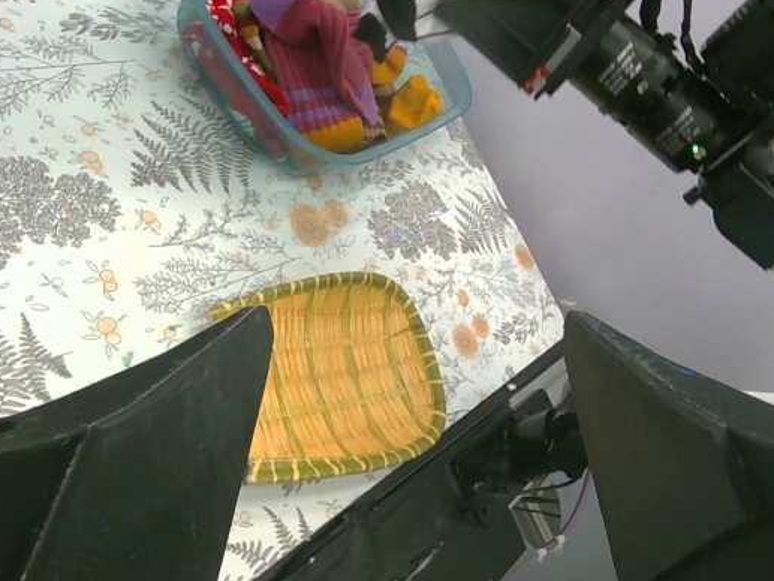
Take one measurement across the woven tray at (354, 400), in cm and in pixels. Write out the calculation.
Actual span ≈ 15.7 cm
Edge pixels: (312, 279), (353, 472)
Apparent span = √((353 - 312)² + (472 - 279)²) = 197 px
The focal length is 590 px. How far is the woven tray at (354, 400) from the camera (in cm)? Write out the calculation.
Distance = focal length × actual span / apparent span = 590 × 15.7 / 197 = 47.0 cm
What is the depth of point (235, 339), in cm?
12.4
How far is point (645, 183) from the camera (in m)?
0.774
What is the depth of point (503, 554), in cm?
56.1
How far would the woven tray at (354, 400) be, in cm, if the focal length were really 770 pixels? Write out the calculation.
Distance = focal length × actual span / apparent span = 770 × 15.7 / 197 = 61.4 cm
